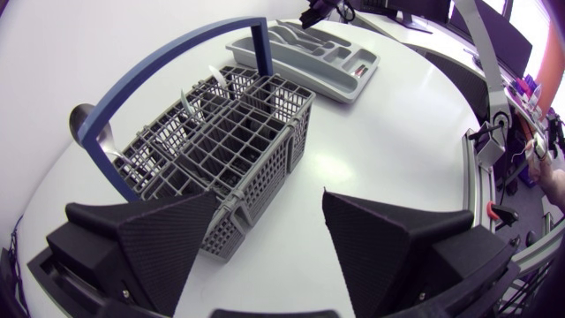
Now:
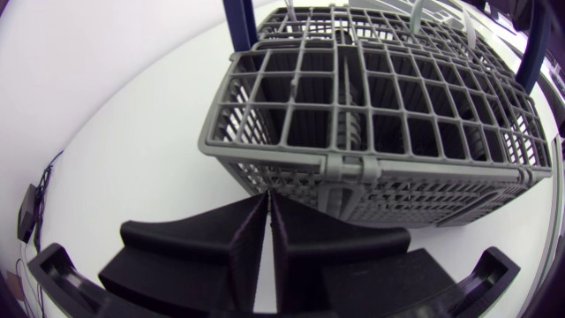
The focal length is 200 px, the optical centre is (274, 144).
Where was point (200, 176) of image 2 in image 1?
hidden
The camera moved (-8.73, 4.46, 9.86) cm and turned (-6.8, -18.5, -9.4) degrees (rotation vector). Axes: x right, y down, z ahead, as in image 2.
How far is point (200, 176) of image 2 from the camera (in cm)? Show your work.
In image 1: hidden, so can't triangulate
Depth ≈ 21.1 cm
